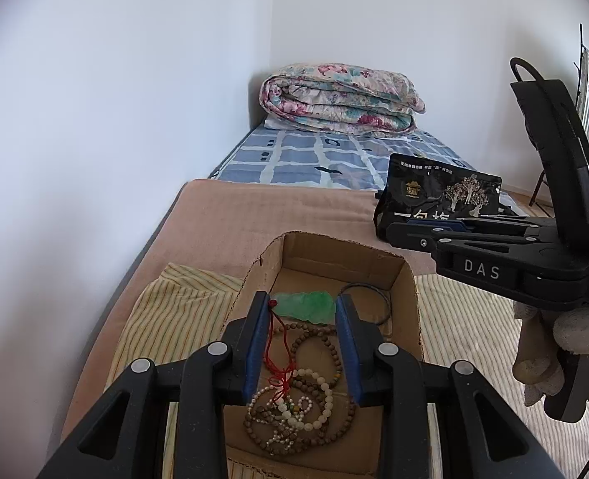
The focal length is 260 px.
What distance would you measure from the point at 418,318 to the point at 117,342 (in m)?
0.339

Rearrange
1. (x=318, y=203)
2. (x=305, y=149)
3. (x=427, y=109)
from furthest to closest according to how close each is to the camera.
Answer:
(x=427, y=109) > (x=305, y=149) > (x=318, y=203)

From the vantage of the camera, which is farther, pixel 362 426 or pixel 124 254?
pixel 124 254

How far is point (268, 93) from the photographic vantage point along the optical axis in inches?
37.42

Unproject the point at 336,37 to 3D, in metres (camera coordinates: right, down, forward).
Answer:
(0.240, -1.178, 1.149)

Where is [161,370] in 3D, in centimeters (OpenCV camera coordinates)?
(-4.5, 4.5, 7.1)

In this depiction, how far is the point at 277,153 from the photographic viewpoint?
2.670 feet

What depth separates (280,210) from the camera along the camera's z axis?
19.38 inches

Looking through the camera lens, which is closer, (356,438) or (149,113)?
(356,438)

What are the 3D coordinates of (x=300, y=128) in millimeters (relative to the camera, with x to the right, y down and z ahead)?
(23, -485, 1051)

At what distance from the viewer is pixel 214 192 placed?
0.510 metres

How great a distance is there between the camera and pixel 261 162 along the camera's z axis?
2.456 feet

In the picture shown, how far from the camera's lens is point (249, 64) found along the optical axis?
868 mm

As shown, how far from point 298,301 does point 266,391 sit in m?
0.118

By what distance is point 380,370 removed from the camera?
7.1 centimetres

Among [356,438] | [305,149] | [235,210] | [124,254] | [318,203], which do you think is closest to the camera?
[356,438]

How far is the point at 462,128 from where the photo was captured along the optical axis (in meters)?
1.398

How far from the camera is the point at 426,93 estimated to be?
129.7 cm

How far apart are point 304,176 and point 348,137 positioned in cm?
52.2

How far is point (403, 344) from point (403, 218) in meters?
0.230

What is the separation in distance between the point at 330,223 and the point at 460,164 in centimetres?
87.1

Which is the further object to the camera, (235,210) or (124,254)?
(235,210)

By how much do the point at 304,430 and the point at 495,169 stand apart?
2.207 m
